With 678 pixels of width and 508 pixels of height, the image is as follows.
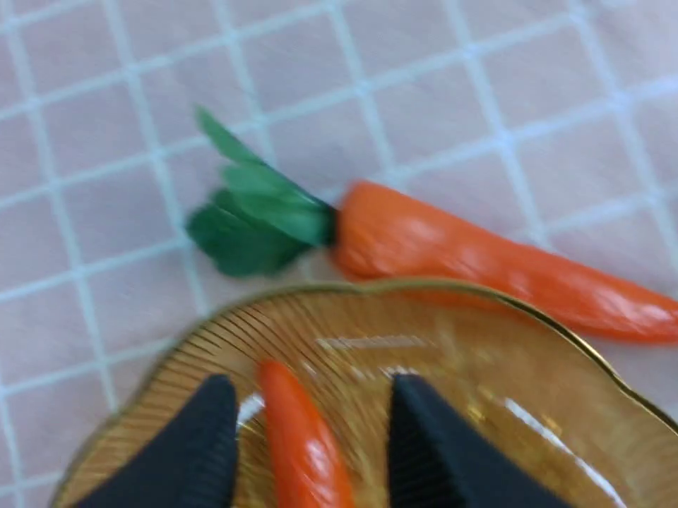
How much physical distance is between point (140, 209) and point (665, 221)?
0.715 feet

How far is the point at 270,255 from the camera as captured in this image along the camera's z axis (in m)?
0.251

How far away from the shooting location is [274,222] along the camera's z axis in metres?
0.243

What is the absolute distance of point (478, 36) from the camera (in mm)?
286

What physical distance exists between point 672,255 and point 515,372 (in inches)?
3.61

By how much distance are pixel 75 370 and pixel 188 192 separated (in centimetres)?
8.8

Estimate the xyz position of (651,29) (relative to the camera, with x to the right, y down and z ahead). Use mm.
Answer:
(133, -96, 284)

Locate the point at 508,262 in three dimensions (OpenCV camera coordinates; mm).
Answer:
(62, 3, 238)

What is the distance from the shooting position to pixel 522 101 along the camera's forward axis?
0.925ft

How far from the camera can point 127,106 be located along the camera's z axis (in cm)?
27.5

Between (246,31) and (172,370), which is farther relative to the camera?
(246,31)

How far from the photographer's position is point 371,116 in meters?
0.280

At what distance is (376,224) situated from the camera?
0.240 meters

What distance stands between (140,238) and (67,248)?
3.1 cm

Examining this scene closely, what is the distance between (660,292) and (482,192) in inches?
3.15

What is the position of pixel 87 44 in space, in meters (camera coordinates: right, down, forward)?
(-0.112, -0.093, 0.280)

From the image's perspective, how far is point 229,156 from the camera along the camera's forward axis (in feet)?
0.866

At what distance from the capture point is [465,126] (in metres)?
0.280

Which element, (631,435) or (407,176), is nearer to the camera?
(631,435)

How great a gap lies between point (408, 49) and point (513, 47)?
0.045m

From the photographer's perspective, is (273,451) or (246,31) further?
(246,31)
